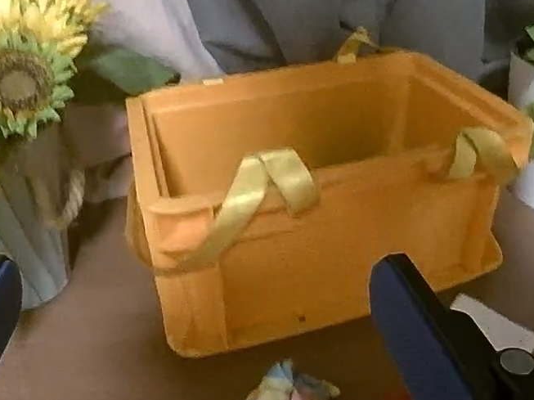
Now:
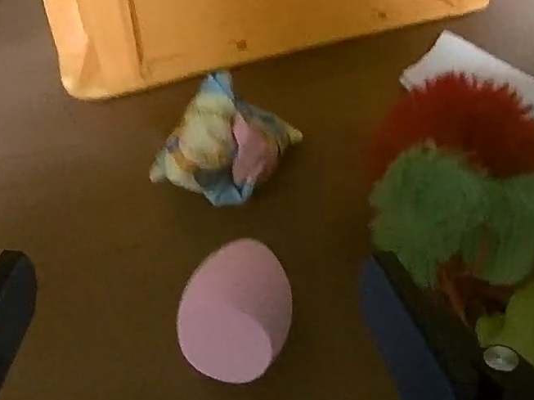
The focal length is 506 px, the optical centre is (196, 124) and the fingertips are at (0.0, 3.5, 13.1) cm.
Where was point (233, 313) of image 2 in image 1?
out of view
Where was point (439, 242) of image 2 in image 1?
out of view
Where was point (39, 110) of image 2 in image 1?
[146, 356]
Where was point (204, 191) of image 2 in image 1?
out of view
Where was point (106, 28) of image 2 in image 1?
[205, 309]
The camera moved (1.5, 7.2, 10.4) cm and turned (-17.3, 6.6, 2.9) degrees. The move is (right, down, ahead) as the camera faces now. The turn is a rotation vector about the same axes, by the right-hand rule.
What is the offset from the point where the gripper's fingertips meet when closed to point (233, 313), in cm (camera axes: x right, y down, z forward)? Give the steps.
In image 1: out of view, so can't triangulate
Estimated depth: about 14.5 cm
Right of the camera: about 1.1 cm
Down from the camera: about 5.7 cm
From the fingertips = (right, down, depth) - fingertips = (1.1, 5.7, 14.5) - (0.0, 3.5, 13.1) = (1.1, 2.2, 1.4) cm
If I closed now, would that point be between the fingertips? no
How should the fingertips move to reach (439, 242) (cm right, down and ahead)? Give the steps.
In image 1: out of view, so can't triangulate
Estimated depth: about 15.7 cm
Right of the camera: about 8.4 cm
Down from the camera: about 4.1 cm
From the fingertips = (right, down, depth) - fingertips = (8.4, 4.1, 15.7) - (0.0, 3.5, 13.1) = (8.4, 0.6, 2.6) cm
If I closed now, would that point be between the fingertips? no
